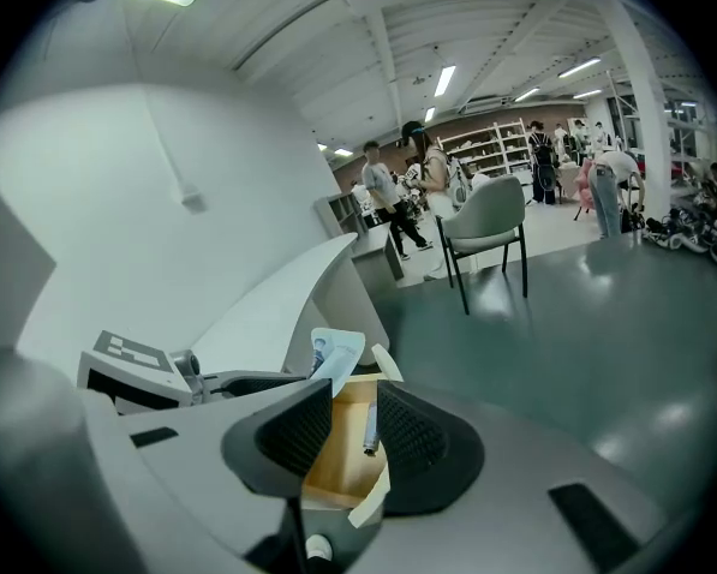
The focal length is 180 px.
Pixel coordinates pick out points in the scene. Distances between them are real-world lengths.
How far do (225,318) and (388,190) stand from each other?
2.428 m

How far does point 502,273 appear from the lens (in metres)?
1.241

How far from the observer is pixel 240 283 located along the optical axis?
0.815 metres

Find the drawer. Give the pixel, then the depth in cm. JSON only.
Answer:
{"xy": [333, 452], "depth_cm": 30.8}

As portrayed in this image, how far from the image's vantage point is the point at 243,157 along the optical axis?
0.919 meters

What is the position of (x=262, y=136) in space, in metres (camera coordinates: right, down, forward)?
(-0.746, -1.186, 1.091)

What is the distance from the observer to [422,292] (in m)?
1.509

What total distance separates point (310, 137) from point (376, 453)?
267.7cm

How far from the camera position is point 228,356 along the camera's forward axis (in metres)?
0.348

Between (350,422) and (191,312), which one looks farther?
(191,312)

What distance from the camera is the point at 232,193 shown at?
2.740 feet

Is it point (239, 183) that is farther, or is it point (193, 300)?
point (239, 183)

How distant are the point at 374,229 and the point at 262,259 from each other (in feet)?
5.401

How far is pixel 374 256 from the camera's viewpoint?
1.663m

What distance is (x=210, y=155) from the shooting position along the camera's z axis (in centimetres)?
71.0

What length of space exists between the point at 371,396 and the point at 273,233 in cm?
108.7

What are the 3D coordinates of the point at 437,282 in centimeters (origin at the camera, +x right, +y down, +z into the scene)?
(69.3, -3.8, 152.4)

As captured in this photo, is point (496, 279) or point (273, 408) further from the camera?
point (496, 279)
